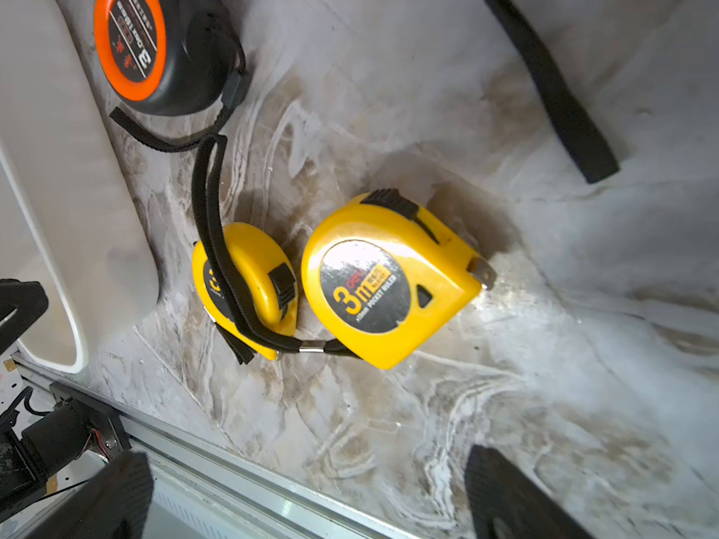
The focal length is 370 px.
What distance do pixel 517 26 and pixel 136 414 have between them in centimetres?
43.0

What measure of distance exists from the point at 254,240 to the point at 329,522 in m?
0.185

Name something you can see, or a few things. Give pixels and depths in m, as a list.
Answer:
- orange-and-black tape measure (154, 33): 0.128 m

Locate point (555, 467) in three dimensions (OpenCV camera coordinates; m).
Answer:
(0.072, 0.069, 0.154)

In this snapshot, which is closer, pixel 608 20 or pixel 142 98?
pixel 608 20

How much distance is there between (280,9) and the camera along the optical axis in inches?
5.49

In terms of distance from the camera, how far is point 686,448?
130mm

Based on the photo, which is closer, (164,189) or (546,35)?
(546,35)

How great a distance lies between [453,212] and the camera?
0.137 m

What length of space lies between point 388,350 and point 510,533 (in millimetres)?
65

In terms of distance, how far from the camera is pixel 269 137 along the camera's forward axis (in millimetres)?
164

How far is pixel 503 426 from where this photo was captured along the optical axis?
0.521 ft

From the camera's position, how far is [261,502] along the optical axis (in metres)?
0.286

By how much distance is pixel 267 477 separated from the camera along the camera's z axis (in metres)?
0.270

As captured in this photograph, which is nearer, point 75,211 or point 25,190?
point 25,190

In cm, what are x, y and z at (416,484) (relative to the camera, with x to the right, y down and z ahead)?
(2.6, 9.9, 19.5)

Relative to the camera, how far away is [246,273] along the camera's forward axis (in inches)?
6.34

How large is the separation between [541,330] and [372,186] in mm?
75
